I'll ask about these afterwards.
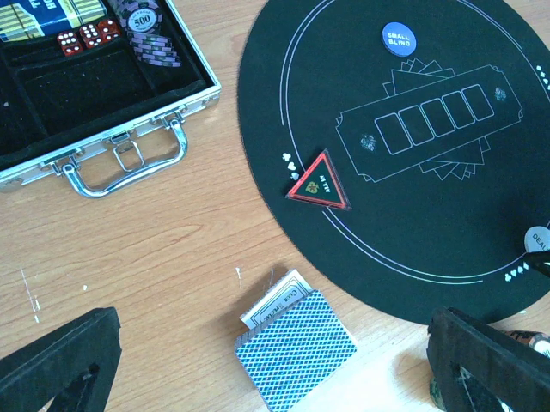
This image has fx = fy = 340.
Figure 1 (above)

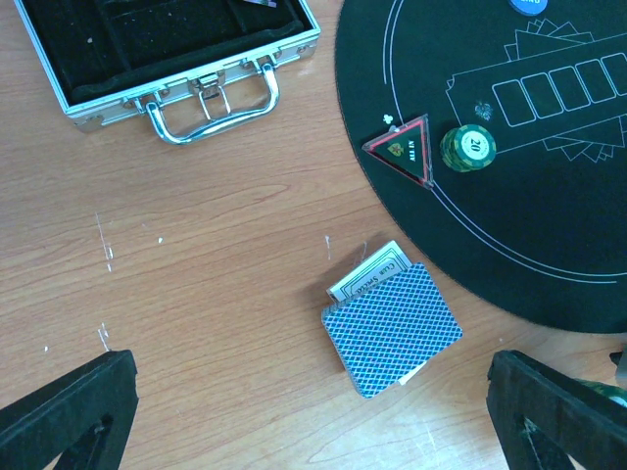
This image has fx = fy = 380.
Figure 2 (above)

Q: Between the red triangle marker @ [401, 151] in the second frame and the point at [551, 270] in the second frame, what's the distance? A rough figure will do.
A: 17 centimeters
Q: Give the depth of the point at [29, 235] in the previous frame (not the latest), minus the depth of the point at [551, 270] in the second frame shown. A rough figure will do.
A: -6 centimeters
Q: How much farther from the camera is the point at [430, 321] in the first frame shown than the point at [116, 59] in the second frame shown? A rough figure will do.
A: 5 centimeters
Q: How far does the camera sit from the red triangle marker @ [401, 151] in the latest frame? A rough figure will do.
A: 33 centimeters
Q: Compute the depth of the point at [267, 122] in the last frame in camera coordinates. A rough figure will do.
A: 32 centimeters
